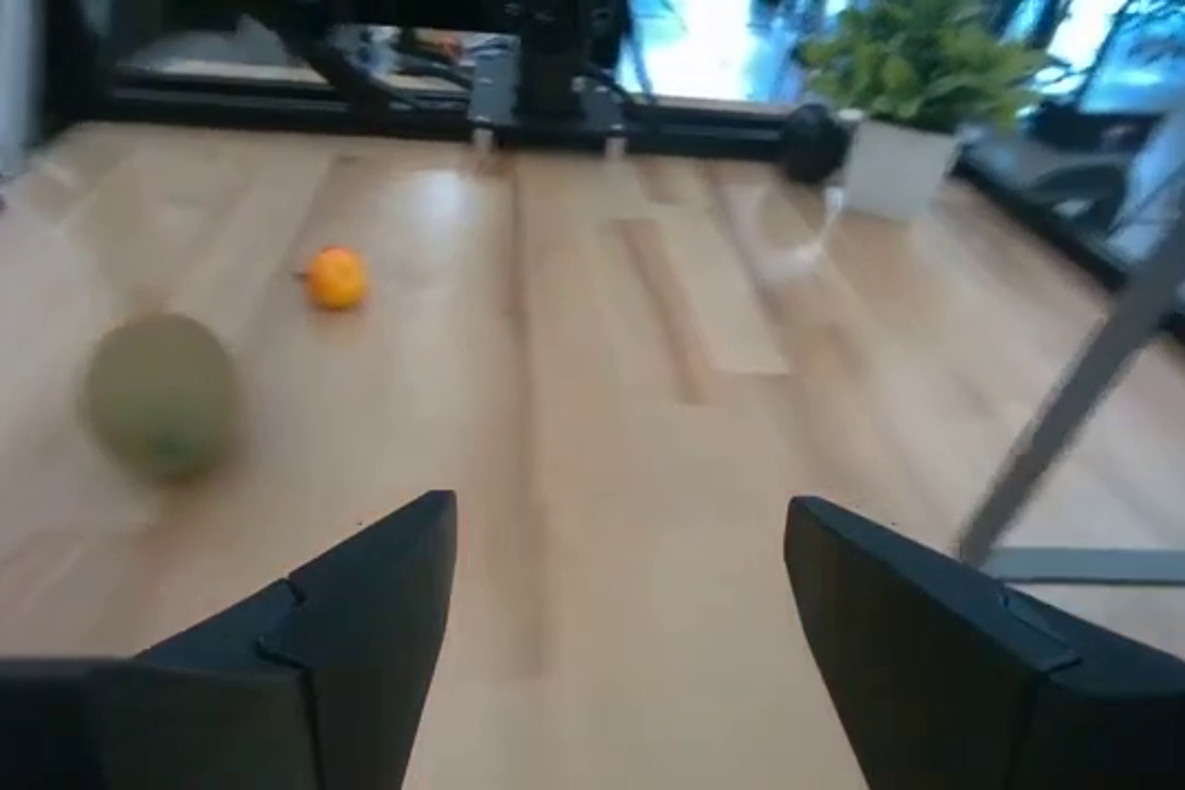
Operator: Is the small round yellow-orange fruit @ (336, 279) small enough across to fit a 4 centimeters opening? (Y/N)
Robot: Y.
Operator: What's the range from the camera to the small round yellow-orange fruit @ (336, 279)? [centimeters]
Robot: ~36.2 centimeters.
